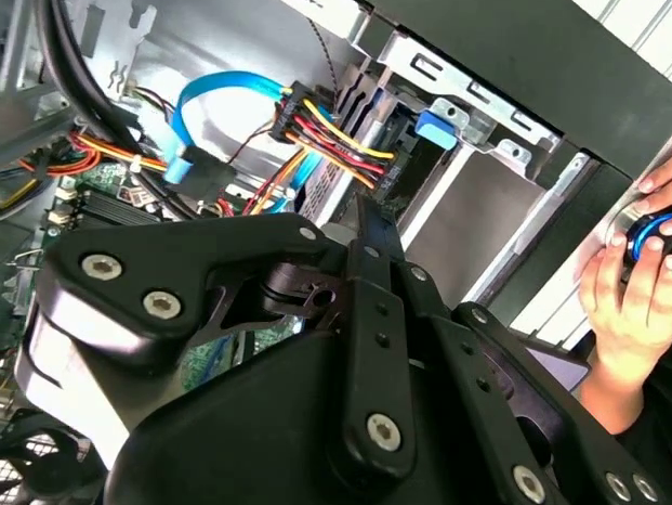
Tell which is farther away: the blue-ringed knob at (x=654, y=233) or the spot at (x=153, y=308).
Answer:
blue-ringed knob at (x=654, y=233)
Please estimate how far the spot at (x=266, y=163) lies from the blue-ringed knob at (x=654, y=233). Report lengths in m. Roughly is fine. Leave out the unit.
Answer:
0.34
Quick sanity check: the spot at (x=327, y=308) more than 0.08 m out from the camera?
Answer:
Yes.
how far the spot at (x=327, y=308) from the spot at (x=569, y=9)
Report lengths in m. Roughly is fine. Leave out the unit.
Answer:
0.13
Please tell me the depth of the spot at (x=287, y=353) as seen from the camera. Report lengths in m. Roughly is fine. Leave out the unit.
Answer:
0.08
